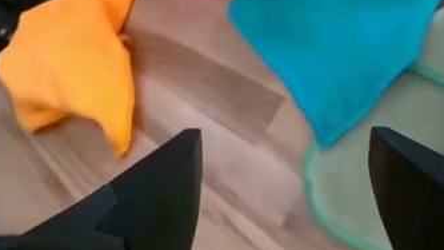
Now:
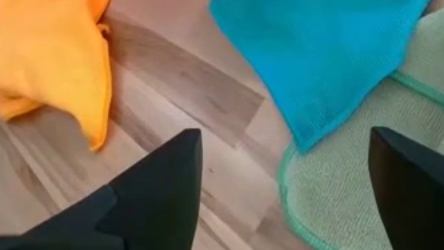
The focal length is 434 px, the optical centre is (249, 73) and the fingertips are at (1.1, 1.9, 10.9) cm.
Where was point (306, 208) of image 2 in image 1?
[331, 202]
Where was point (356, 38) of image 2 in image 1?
[372, 34]
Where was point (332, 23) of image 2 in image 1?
[348, 21]
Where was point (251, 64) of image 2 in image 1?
[269, 65]
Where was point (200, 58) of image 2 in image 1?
[221, 63]
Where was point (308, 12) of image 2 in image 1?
[324, 12]
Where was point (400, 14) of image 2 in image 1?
[415, 8]
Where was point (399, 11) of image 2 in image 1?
[414, 5]
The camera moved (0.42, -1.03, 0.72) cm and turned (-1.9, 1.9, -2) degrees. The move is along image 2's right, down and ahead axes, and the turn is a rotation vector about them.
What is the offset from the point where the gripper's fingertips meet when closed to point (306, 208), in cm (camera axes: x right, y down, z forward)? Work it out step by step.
Same point in image 1: (331, 202)
Lens distortion: small
With the camera's turn undone = (331, 202) rotated by (1.9, -1.9, 2) degrees = (311, 188)
Shift in y = 188 - 208 = -20 px
Pixels from centre = 188 - 73 = 115 px
Depth = (focal length * move down - pixels from centre * move ahead) / shift = (434 * (-1.03) - 115 * 0.72) / (-20) = (-447.02 - 82.8) / (-20) = -529.82 / (-20) = 26.5 cm
Right of the camera = (x - centre x) * depth / focal length = (306 - 249) * 26.5 / 434 = 3.5 cm
Down from the camera = (y - centre y) * depth / focal length = (208 - 73) * 26.5 / 434 = 8.2 cm
From the fingertips = (right, down, depth) - fingertips = (3.5, 8.2, 26.5) - (1.1, 1.9, 10.9) = (2.4, 6.3, 15.6) cm
Would the fingertips close on that exact spot? no
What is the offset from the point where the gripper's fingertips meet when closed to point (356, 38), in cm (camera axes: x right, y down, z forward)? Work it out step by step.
Same point in image 1: (372, 34)
Lens distortion: small
With the camera's turn undone = (372, 34) rotated by (1.9, -1.9, 2) degrees = (359, 24)
Shift in y = 24 - 38 = -14 px
Pixels from centre = 24 - 73 = -49 px
Depth = (focal length * move down - pixels from centre * move ahead) / shift = (434 * (-1.03) - (-49) * 0.72) / (-14) = (-447.02 - (-35.28)) / (-14) = -411.74 / (-14) = 29.4 cm
Right of the camera = (x - centre x) * depth / focal length = (356 - 249) * 29.4 / 434 = 7.2 cm
Down from the camera = (y - centre y) * depth / focal length = (38 - 73) * 29.4 / 434 = -2.4 cm
From the fingertips = (right, down, depth) - fingertips = (7.2, -2.4, 29.4) - (1.1, 1.9, 10.9) = (6.1, -4.3, 18.5) cm
Would the fingertips close on that exact spot? no
